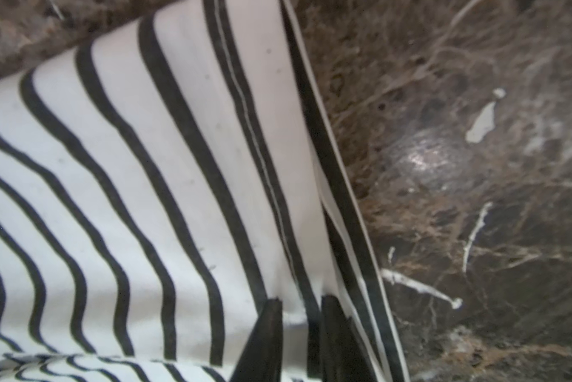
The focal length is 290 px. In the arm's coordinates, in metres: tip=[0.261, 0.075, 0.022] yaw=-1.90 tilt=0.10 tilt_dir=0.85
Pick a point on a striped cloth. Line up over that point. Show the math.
Striped cloth: at (124, 195)
Going straight down, the gripper lands at: (306, 277)
Gap right in the image ≈ -0.054 m
Gap up in the image ≈ 0.038 m
Image right, in the arm's axes = (cos(yaw), sin(yaw)) = (cos(-1.90), sin(-1.90)) = (-0.323, -0.946)
Image up, in the arm's axes = (-sin(yaw), cos(yaw)) = (0.946, -0.323)
Move = gap right × image right + gap up × image up = -0.054 × (-0.323, -0.946) + 0.038 × (0.946, -0.323) = (0.053, 0.039) m
Goal = tip + move = (0.261, 0.075) + (0.053, 0.039) = (0.314, 0.114) m
Length of the move = √(0.053² + 0.039²) = 0.066 m
Lined up to begin with (within 0.02 m)? 0.066 ≥ 0.02, so no
